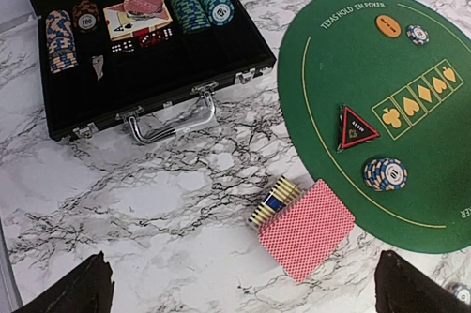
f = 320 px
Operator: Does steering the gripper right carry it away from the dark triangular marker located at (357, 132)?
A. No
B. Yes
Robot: A
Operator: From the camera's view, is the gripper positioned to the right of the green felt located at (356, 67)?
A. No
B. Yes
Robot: A
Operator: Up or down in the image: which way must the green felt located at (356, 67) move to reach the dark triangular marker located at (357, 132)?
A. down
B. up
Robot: A
